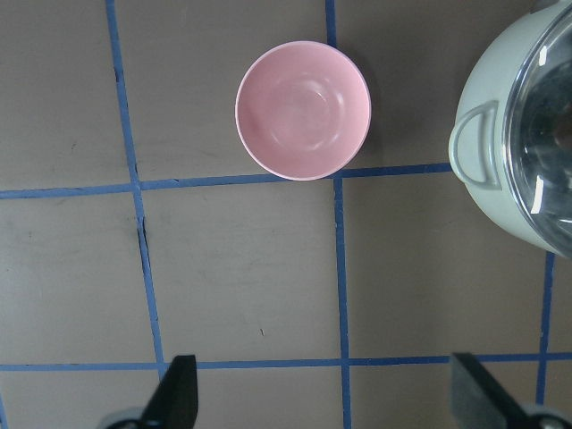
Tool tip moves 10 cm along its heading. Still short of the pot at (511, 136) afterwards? yes
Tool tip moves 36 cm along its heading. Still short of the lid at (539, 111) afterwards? no
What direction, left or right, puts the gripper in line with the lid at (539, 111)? right
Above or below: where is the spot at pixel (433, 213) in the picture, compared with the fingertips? above
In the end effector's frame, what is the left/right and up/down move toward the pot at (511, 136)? right by 0.165 m; up by 0.103 m
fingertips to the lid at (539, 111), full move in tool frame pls right by 0.230 m; up by 0.133 m; forward by 0.252 m
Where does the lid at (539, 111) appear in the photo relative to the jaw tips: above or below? above
